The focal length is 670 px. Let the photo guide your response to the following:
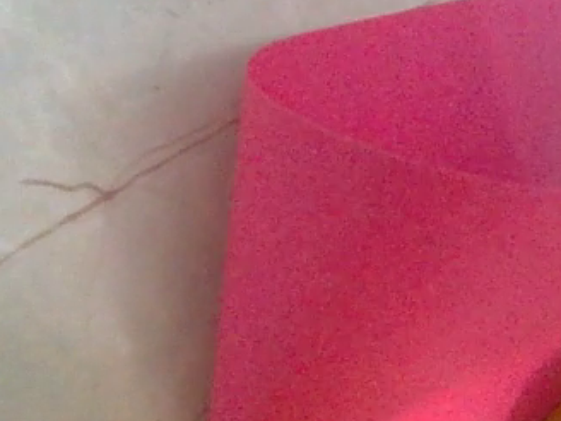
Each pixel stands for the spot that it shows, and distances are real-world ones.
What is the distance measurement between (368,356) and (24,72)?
52mm

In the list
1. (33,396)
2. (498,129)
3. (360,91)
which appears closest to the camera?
(33,396)

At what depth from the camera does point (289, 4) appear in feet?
0.246

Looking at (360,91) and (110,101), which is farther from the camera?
(360,91)

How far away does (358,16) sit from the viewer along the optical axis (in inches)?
3.25

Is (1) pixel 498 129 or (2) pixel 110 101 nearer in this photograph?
(2) pixel 110 101

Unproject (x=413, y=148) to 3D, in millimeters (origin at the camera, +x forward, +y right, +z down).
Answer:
(93, 18, -8)

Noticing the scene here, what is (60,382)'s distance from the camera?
0.063m

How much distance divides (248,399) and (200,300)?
0.013m

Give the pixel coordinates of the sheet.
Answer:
[392, 296]

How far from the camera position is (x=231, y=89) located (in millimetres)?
72

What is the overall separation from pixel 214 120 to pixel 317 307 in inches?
0.91

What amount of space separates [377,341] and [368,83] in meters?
0.032

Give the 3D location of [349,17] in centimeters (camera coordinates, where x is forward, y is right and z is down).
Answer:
(8.2, 0.8, -2.3)

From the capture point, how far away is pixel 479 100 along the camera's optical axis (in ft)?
0.332

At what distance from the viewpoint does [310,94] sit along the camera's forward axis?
0.078m

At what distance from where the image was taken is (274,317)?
0.072 metres

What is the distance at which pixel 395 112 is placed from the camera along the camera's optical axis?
8.9 centimetres
